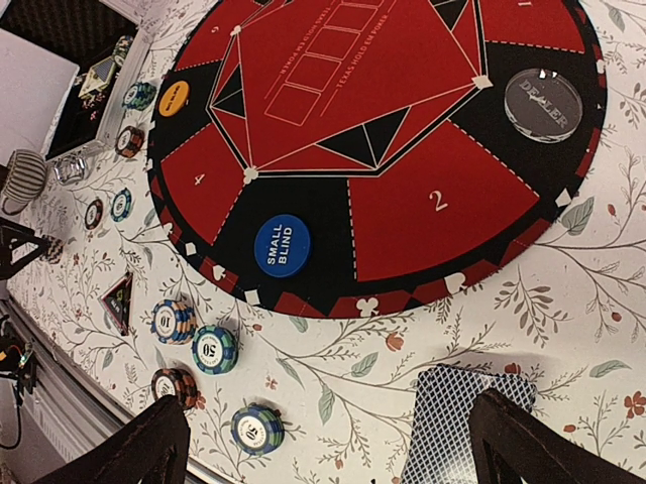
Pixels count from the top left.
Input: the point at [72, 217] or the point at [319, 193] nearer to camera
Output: The point at [319, 193]
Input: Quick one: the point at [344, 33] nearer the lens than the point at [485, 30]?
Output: No
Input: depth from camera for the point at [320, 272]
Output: 0.244 m
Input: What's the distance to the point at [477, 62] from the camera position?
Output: 0.230 m
